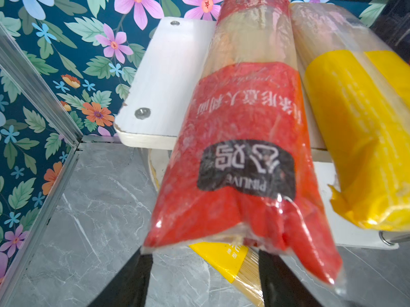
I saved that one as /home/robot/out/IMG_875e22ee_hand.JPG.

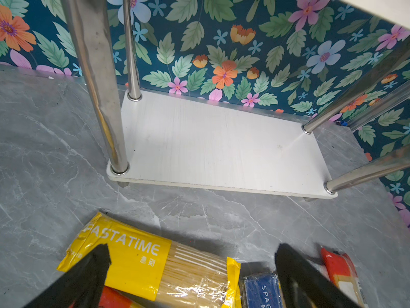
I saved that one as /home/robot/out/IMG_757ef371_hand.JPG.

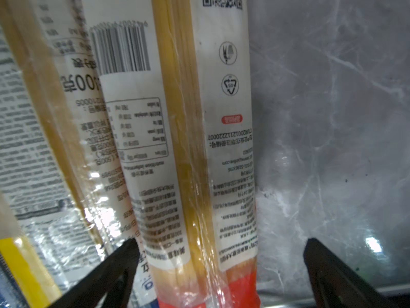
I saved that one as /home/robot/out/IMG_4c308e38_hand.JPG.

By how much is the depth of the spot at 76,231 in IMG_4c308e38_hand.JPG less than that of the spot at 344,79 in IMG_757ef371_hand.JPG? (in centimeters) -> 45.7
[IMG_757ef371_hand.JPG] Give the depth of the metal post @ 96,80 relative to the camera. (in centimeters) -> 13.6
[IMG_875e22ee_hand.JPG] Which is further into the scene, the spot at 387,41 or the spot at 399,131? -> spot at 387,41
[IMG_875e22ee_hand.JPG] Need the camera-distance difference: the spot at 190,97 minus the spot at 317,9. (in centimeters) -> -5.5
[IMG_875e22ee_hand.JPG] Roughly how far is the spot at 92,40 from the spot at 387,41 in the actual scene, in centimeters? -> 47.3
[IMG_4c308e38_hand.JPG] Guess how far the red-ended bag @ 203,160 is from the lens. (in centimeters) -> 9.0
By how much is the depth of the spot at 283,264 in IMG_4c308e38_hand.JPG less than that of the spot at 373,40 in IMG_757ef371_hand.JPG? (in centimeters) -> 32.2
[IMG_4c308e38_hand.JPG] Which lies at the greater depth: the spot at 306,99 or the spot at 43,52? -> spot at 306,99
